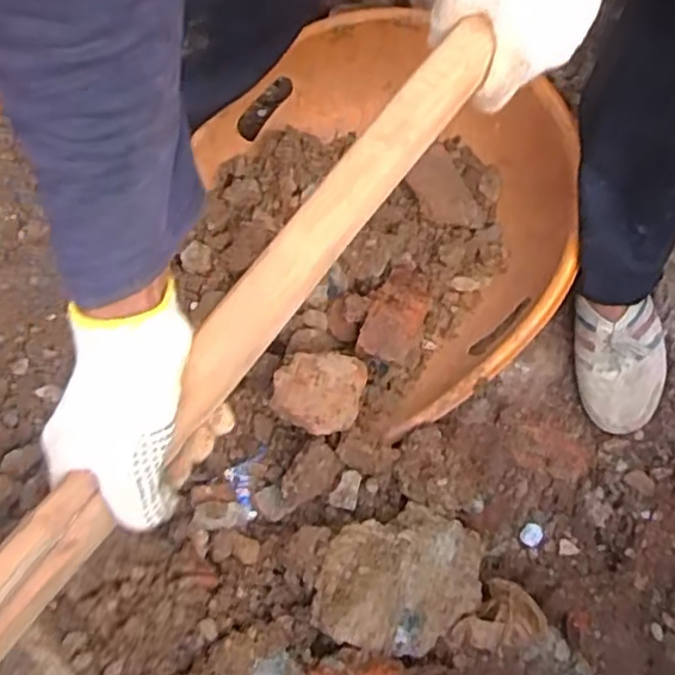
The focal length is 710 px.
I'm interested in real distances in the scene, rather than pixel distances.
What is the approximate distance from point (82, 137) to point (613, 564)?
2.350 ft

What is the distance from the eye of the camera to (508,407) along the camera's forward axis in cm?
84.2

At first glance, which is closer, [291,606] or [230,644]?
[230,644]

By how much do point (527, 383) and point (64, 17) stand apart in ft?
2.239

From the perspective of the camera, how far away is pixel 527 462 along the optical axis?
824 millimetres

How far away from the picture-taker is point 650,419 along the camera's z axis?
0.797 meters

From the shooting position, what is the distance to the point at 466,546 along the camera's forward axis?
69.6 cm

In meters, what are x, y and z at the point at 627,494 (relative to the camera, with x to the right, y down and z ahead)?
(0.323, 0.174, 0.790)

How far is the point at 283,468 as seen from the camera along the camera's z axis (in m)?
0.725

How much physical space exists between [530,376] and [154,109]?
2.060ft

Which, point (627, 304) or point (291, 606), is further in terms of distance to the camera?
point (627, 304)

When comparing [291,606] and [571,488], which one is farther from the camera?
[571,488]

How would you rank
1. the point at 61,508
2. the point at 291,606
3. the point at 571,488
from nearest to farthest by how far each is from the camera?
1. the point at 61,508
2. the point at 291,606
3. the point at 571,488

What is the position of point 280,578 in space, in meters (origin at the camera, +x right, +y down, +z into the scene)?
(-0.052, 0.220, 0.648)

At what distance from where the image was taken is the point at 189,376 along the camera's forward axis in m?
0.411

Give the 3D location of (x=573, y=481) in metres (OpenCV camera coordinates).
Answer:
(0.271, 0.165, 0.817)

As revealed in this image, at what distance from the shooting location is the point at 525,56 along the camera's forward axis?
0.424 m

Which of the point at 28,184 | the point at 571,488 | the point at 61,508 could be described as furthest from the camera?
the point at 28,184

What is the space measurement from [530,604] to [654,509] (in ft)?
0.603

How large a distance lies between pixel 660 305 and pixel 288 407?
0.449 m

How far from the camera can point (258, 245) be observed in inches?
30.38

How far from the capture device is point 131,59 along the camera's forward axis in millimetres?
298

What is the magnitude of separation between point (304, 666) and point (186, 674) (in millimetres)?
100
